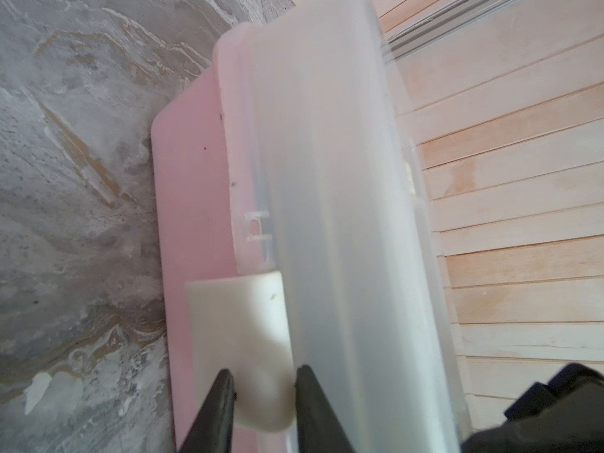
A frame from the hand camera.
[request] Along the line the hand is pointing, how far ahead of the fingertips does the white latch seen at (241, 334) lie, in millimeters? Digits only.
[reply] 7
